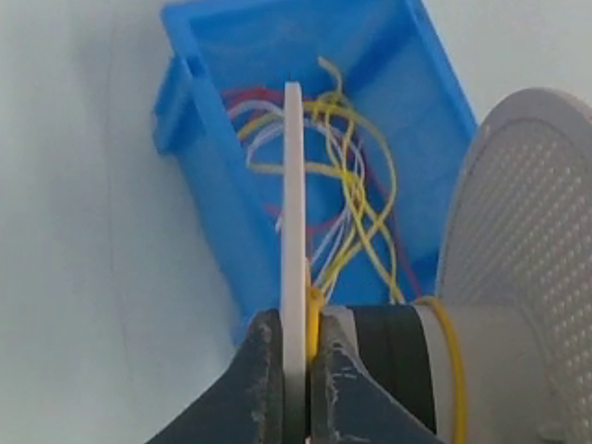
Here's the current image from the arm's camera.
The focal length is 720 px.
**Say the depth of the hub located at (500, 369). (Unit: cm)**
It's 18.5 centimetres away.

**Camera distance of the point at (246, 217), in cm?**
Depth: 35.8 centimetres.

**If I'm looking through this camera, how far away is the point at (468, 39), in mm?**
Roughly 574 millimetres from the viewpoint.

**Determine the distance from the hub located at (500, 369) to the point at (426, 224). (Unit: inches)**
It comes to 11.3 inches.

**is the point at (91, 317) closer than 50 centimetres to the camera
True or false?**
true

